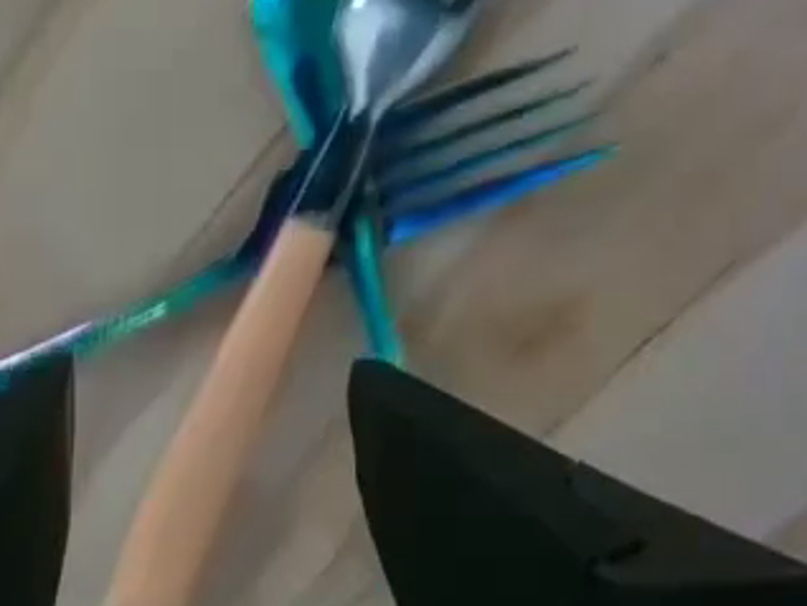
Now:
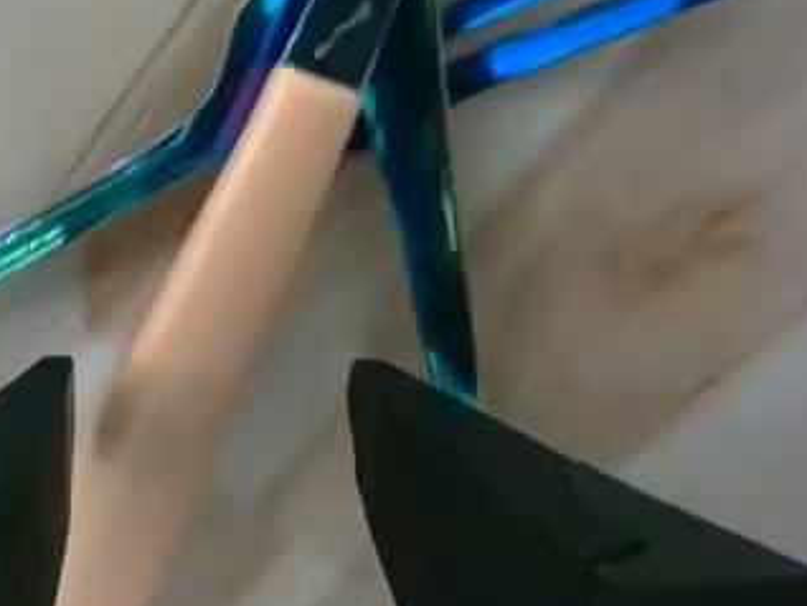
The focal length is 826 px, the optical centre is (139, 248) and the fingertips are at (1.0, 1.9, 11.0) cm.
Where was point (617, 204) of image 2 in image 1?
[495, 303]
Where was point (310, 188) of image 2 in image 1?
[306, 287]
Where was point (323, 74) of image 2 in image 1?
[313, 222]
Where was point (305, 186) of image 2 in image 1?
[303, 285]
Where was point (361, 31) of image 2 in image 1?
[334, 200]
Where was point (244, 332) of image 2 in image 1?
[267, 371]
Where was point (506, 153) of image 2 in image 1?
[422, 274]
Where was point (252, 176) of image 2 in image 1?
[273, 278]
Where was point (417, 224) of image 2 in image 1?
[371, 312]
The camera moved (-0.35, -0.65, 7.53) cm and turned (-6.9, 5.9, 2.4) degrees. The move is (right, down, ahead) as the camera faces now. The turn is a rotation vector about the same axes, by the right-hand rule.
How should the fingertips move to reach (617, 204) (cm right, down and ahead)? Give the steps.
Same point in image 1: (495, 303)
Lens distortion: small
Without the rotation = (495, 303) rotated by (6.9, -5.9, -2.4) degrees = (398, 190)
Shift in x = 398 - 617 = -219 px
Pixels from centre = 398 - 139 = 259 px
Depth = (focal length × move right - pixels from centre × move ahead) / shift = (826 × (-0.35) - 259 × 7.53) / (-219) = (-289.1 - 1950.27) / (-219) = -2239.37 / (-219) = 10.2 cm
Right of the camera = (x - centre x) × depth / focal length = (617 - 139) × 10.2 / 826 = 5.9 cm
Down from the camera = (y - centre y) × depth / focal length = (204 - 248) × 10.2 / 826 = -0.5 cm
From the fingertips = (right, down, depth) - fingertips = (5.9, -0.5, 10.2) - (1.0, 1.9, 11.0) = (4.9, -2.4, -0.8) cm
Between the fingers? no
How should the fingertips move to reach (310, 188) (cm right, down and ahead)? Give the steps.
Same point in image 1: (306, 287)
Lens distortion: small
Without the rotation = (306, 287) rotated by (6.9, -5.9, -2.4) degrees = (219, 182)
Shift in x = 219 - 310 = -91 px
Pixels from centre = 219 - 139 = 80 px
Depth = (focal length × move right - pixels from centre × move ahead) / shift = (826 × (-0.35) - 80 × 7.53) / (-91) = (-289.1 - 602.4) / (-91) = -891.5 / (-91) = 9.8 cm
Right of the camera = (x - centre x) × depth / focal length = (310 - 139) × 9.8 / 826 = 2.0 cm
Down from the camera = (y - centre y) × depth / focal length = (188 - 248) × 9.8 / 826 = -0.7 cm
From the fingertips = (right, down, depth) - fingertips = (2.0, -0.7, 9.8) - (1.0, 1.9, 11.0) = (1.0, -2.6, -1.2) cm
Between the fingers? no
